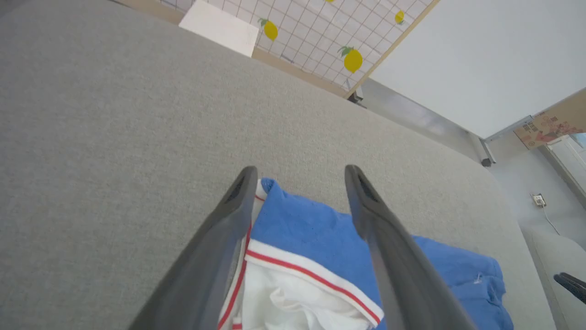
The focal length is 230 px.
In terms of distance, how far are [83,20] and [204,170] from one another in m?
0.27

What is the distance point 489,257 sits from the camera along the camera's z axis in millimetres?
376

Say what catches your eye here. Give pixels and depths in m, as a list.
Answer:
- garment (315, 239): 0.238 m

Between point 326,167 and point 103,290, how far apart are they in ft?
0.87

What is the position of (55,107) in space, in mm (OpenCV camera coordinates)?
(-235, -48, 208)

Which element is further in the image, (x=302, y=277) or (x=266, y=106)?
(x=266, y=106)

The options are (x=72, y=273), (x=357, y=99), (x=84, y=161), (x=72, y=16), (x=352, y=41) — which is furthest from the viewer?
(x=357, y=99)

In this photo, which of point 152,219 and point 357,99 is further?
point 357,99

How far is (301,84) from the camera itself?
0.41 meters

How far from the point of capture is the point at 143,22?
1.028 ft

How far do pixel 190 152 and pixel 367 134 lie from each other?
30.6cm

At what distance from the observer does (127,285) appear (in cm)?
17.2

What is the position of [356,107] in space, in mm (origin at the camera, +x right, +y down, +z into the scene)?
(133, -100, 458)

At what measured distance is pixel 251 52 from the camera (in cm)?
71.4

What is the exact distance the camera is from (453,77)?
3.655ft

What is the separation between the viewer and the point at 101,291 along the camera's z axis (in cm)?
16.4

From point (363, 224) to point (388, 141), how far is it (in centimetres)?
39.6

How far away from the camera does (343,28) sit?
778mm
